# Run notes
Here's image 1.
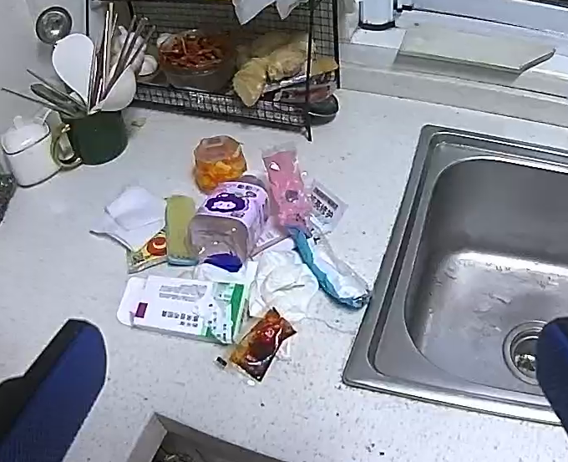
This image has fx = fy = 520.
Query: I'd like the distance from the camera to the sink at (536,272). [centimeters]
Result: 66.2 cm
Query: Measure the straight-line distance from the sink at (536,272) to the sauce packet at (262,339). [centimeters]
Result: 44.0 cm
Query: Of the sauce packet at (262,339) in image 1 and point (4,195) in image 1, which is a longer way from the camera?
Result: point (4,195) in image 1
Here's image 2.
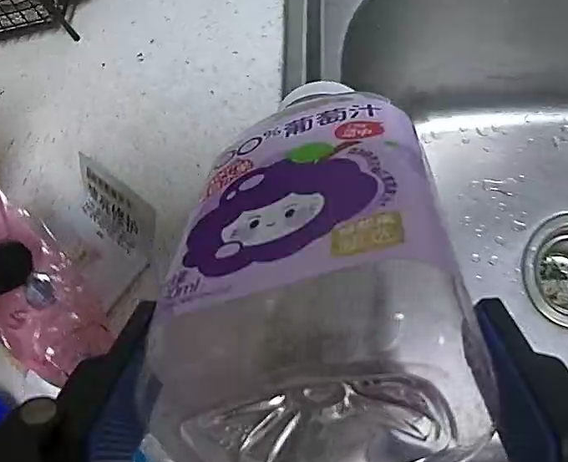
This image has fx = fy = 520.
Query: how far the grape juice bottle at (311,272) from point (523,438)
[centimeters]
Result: 4.8 cm
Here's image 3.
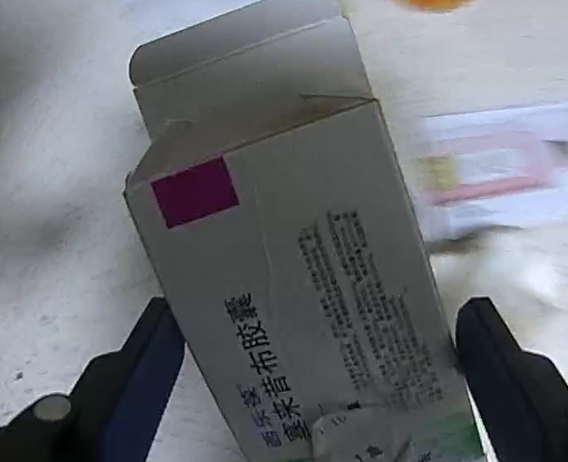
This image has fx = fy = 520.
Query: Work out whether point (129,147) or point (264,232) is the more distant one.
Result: point (129,147)
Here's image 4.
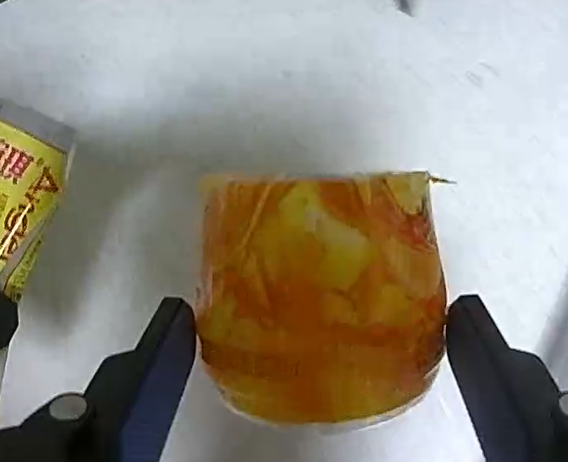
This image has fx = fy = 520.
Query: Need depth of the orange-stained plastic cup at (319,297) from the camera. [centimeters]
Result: 8.6 cm
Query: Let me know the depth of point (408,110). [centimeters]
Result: 23.1 cm
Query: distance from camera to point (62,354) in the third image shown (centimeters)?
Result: 19.2 cm
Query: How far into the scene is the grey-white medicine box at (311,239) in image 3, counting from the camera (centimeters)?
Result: 9.5 cm
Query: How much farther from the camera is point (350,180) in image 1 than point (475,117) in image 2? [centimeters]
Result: 18.5 cm
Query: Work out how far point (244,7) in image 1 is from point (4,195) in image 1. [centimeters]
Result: 39.2 cm
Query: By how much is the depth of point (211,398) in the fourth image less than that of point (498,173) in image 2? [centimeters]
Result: 19.0 cm
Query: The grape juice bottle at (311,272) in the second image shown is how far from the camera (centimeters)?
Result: 8.9 cm
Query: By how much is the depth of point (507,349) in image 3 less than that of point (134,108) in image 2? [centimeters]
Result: 14.9 cm
